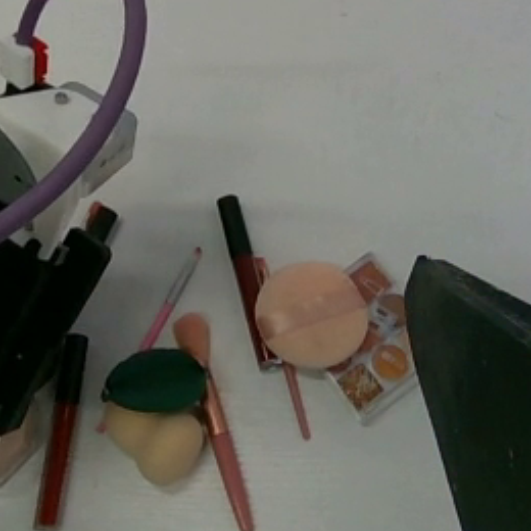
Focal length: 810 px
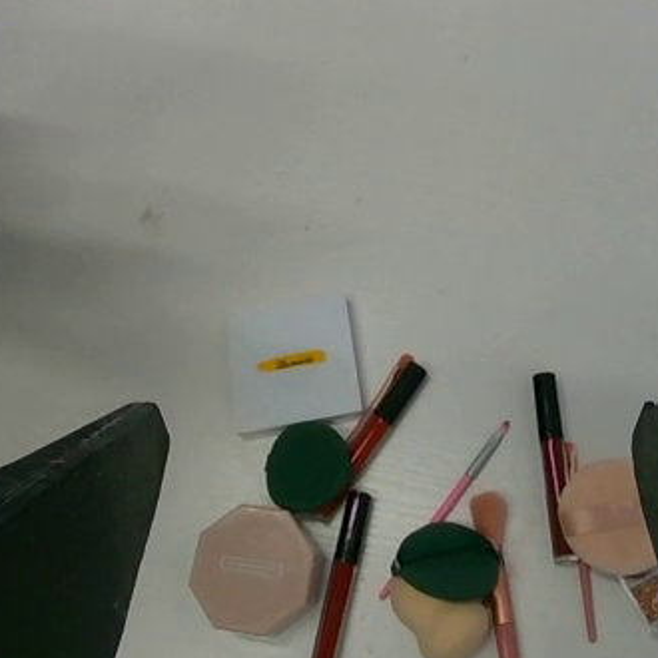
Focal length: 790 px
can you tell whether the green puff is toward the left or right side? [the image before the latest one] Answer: left
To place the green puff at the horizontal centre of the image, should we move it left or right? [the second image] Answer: left
